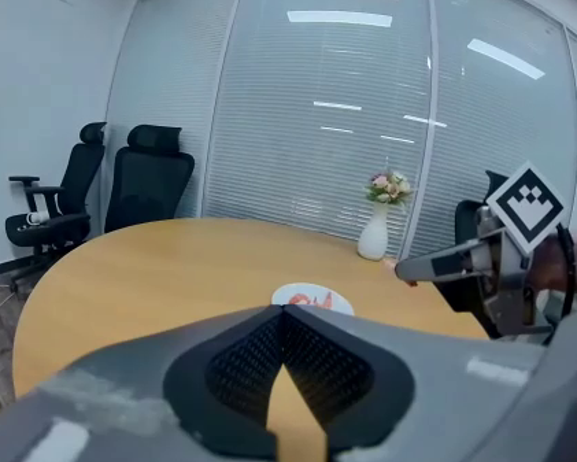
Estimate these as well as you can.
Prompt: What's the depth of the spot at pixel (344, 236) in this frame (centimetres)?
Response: 95.3 centimetres

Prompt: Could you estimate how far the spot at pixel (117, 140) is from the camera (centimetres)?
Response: 112.7 centimetres

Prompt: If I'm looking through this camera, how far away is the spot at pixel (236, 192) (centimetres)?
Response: 101.9 centimetres

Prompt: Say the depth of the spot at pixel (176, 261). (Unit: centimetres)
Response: 44.8 centimetres

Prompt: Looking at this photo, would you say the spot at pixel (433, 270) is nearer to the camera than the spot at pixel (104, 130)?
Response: yes

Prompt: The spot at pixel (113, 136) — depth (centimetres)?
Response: 113.1 centimetres

